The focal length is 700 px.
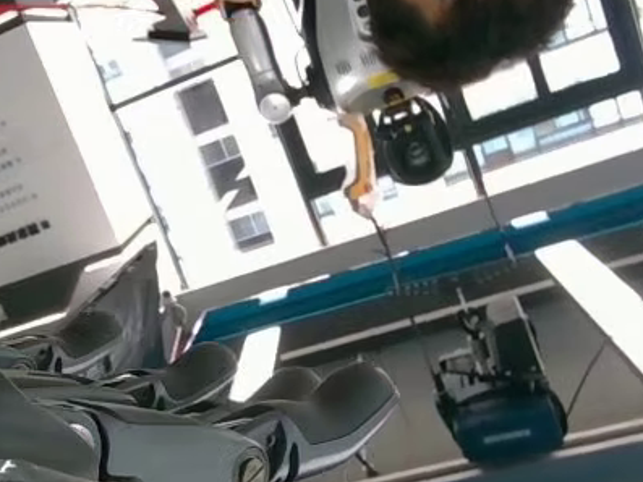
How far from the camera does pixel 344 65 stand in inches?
69.15

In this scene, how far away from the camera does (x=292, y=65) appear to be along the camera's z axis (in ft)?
6.235

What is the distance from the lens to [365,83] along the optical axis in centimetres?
175.9

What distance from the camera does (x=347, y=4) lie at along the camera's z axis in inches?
67.70
